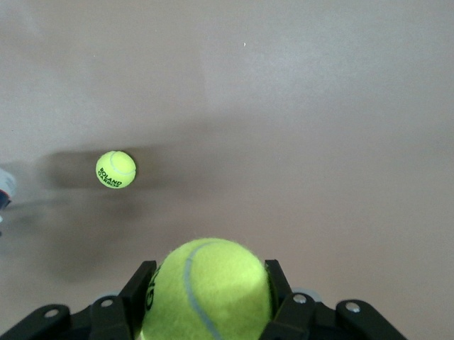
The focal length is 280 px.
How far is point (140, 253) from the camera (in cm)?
58.1
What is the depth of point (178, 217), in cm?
55.3
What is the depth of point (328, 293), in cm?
58.5
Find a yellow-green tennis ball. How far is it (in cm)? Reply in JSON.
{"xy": [208, 292], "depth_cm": 10.9}
